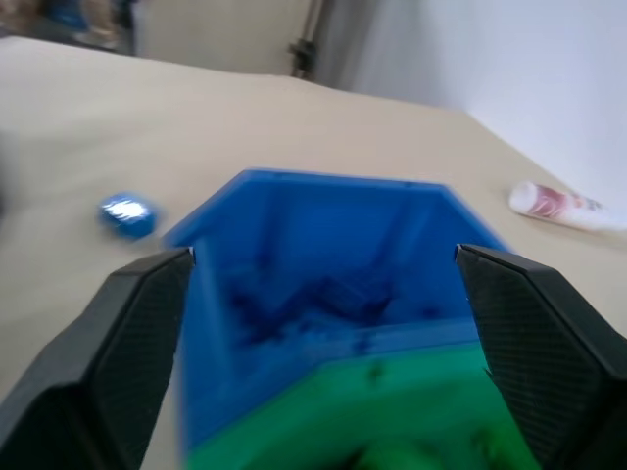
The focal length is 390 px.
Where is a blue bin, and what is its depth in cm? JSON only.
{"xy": [320, 268], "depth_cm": 26.1}
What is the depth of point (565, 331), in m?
0.062
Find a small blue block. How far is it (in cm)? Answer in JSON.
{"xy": [127, 212], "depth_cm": 25.8}
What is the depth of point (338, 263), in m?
0.263
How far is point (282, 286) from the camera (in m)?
0.242
